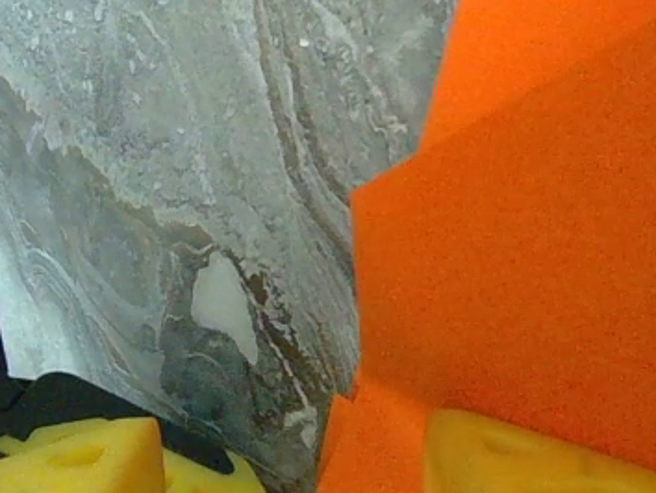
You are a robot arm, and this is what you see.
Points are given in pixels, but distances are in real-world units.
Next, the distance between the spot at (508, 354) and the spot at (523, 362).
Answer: 0.2 cm.
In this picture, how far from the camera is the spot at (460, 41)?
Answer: 8.6 cm.
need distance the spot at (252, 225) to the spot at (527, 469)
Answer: 6.6 cm.
